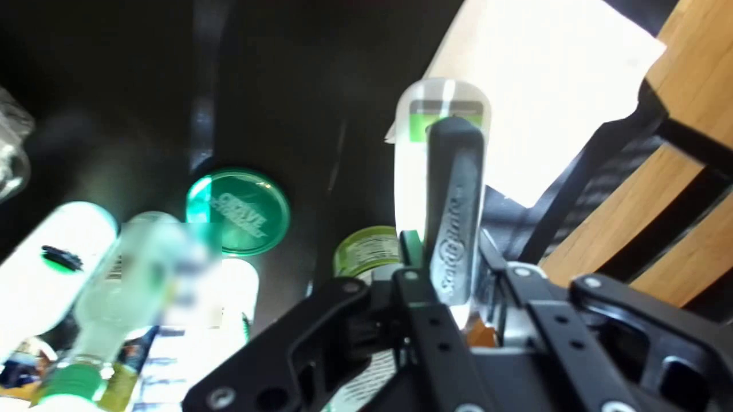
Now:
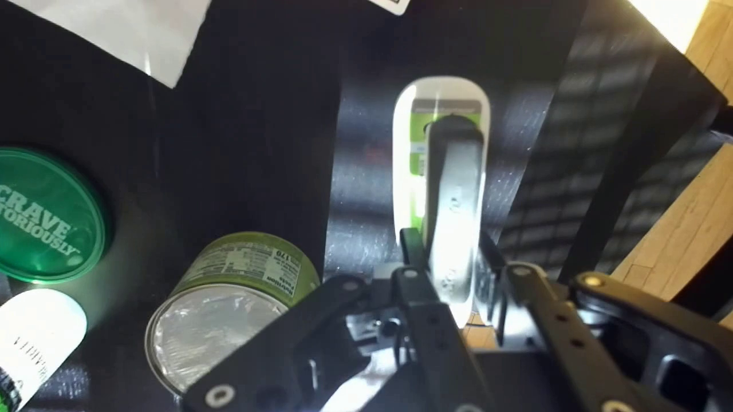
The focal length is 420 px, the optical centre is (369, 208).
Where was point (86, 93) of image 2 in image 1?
[296, 135]
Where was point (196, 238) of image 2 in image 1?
[344, 227]
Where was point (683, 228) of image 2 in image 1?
[615, 192]
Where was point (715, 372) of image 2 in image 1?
on the gripper
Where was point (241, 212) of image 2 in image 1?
[379, 211]
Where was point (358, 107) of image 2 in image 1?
hidden
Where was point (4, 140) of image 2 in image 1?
[230, 162]
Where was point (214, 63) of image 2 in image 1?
[385, 121]
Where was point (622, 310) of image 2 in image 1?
on the gripper
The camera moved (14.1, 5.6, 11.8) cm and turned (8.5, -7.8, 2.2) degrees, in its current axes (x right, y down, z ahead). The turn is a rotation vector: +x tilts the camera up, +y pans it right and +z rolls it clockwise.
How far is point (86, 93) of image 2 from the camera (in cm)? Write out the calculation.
Same point in image 1: (296, 135)
Lens distortion: small
Corrected for the turn = (296, 135) rotated by (-8.5, 7.8, -2.2) degrees = (353, 200)
Shift in x = 353 - 86 = 267 px
Pixels from centre = 353 - 369 = -16 px
Depth = (focal length · move right - pixels from centre · move ahead) / shift = (420 · 14.1 - (-16) · 11.8) / 267 = (5922 - (-188.8)) / 267 = 6110.8 / 267 = 22.9 cm
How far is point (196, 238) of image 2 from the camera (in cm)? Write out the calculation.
Same point in image 1: (344, 227)
Lens distortion: small
Corrected for the turn = (344, 227) rotated by (-8.5, 7.8, -2.2) degrees = (403, 290)
Shift in x = 403 - 196 = 207 px
Pixels from centre = 403 - 369 = 34 px
Depth = (focal length · move right - pixels from centre · move ahead) / shift = (420 · 14.1 - 34 · 11.8) / 207 = (5922 - 401.2) / 207 = 5520.8 / 207 = 26.7 cm
